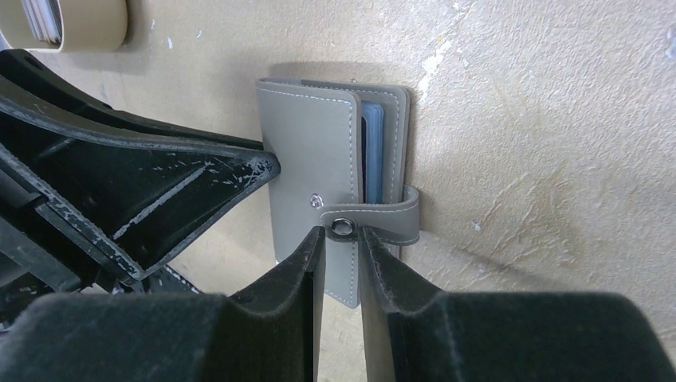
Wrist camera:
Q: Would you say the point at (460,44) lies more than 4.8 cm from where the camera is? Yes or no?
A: yes
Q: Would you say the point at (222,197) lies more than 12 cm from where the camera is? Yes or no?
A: yes
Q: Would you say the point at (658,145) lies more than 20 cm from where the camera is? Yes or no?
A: no
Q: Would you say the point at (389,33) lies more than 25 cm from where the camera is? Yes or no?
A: no
